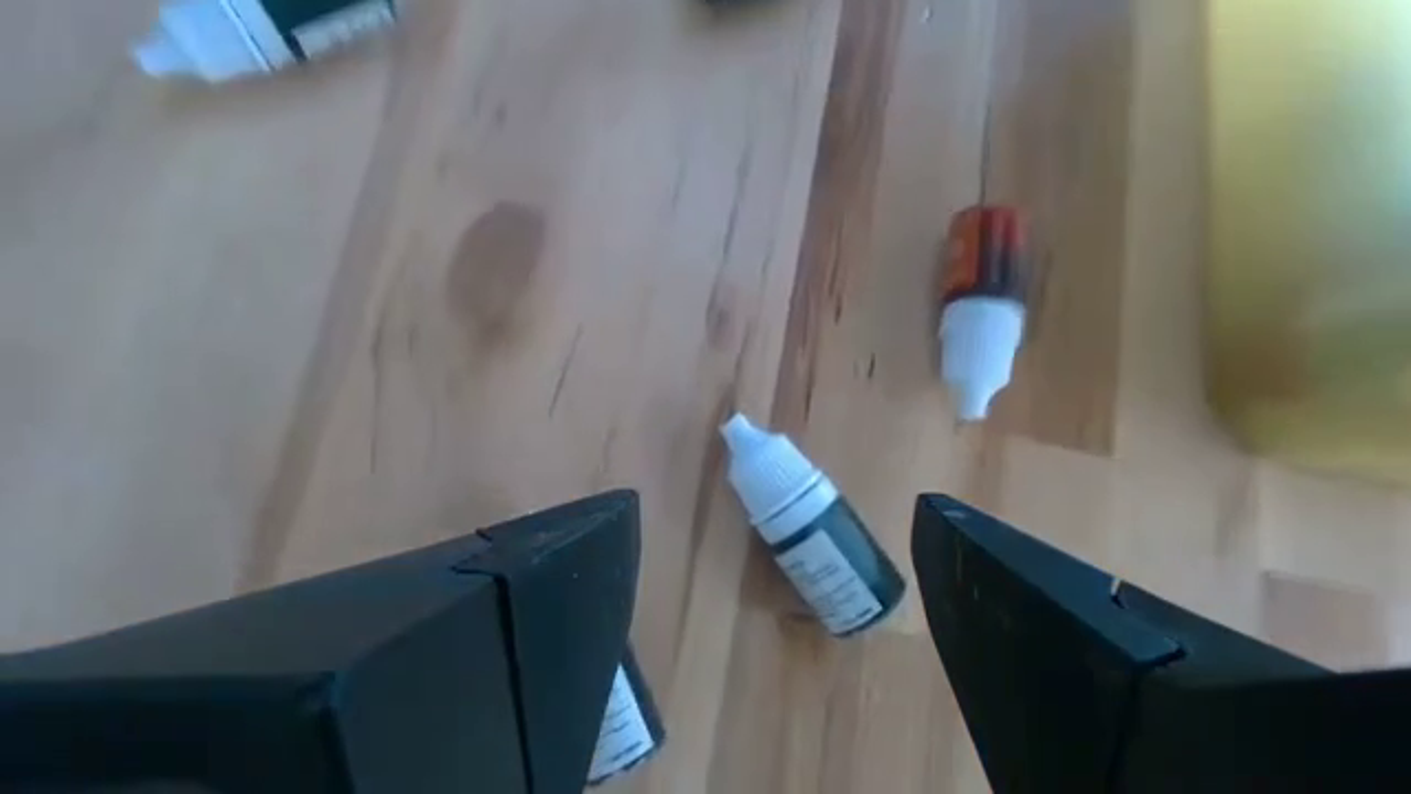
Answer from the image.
Length of the white-capped bottle located at [834, 563] in inches?

1.9 in or so.

open gripper how much for the white-capped bottle located at [834, 563] in inches?

0.7 in wide.

how far away is the white-capped bottle located at [834, 563] from the camera in this shot
(Unit: inches)

About 5.4 in.

